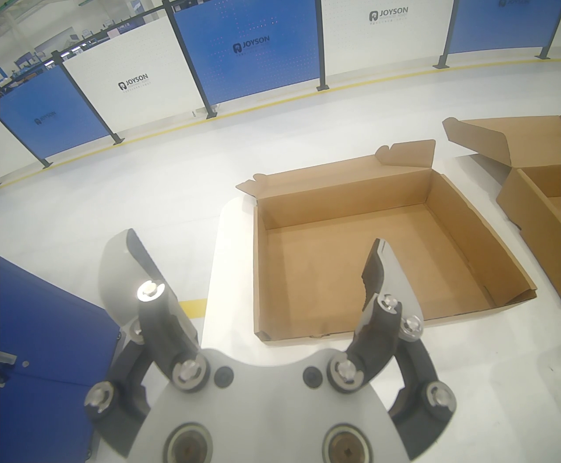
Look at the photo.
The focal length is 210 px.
what depth is the spot at pixel (316, 182) at
Answer:
0.41 metres
nearer the camera? the spot at pixel (428, 63) or the spot at pixel (97, 188)
Answer:
the spot at pixel (97, 188)
How far off is the spot at pixel (229, 66) from whoever took this picture?
Answer:
2.46 metres
What depth would a depth sensor at the camera report for the spot at pixel (228, 167)?
Answer:
2.00 metres
how far away is the spot at pixel (291, 111) from the camera in this shot
Answer:
2.51 metres
From where this photo was taken, how far away is the spot at pixel (76, 205)?
Answer:
2.12 metres
